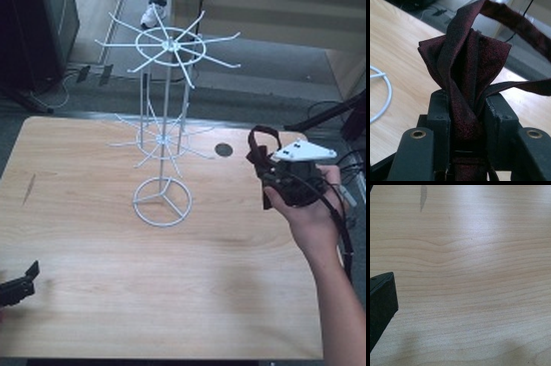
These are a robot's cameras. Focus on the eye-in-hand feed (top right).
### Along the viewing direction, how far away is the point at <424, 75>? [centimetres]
approximately 36.6 cm

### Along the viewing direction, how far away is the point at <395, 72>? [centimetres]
approximately 35.2 cm

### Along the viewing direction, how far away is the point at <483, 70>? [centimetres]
approximately 9.3 cm

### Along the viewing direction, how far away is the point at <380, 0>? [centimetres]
approximately 47.9 cm

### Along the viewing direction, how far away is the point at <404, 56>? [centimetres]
approximately 38.2 cm

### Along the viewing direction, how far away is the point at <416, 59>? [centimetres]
approximately 38.5 cm

